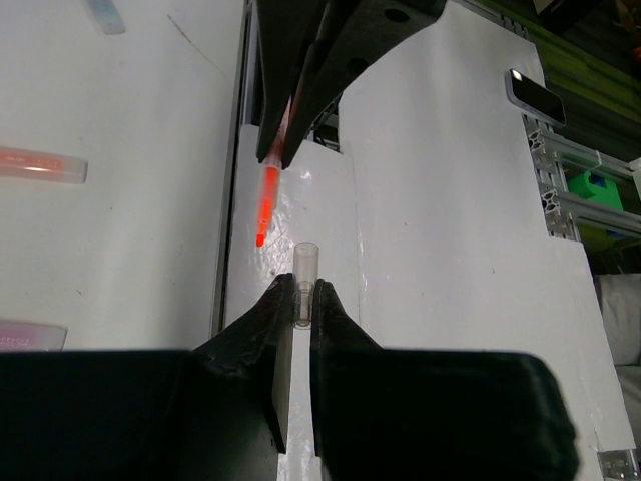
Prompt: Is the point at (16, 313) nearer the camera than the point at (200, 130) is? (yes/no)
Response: Yes.

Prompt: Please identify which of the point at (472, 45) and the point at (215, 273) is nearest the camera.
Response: point at (215, 273)

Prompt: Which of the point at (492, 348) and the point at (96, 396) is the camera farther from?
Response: point at (492, 348)

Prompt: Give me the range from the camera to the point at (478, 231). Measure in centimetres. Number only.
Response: 56.4

